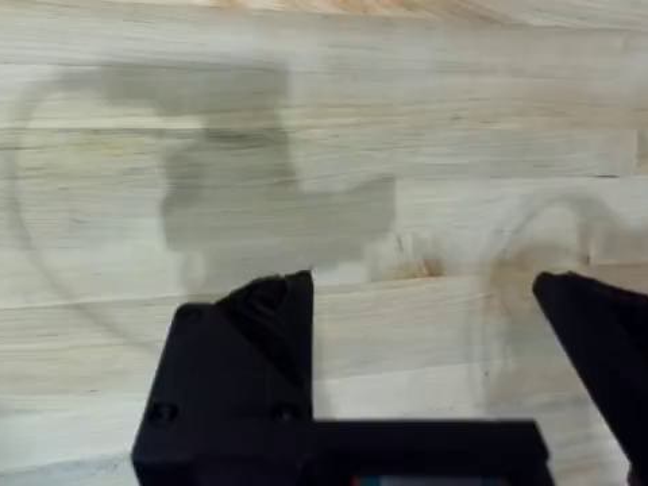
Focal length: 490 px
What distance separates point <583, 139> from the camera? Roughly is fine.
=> The depth is 49 cm.
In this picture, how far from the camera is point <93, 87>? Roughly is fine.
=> Its depth is about 37 cm.
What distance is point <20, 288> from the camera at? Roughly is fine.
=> About 38 cm.
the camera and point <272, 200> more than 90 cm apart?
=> No.
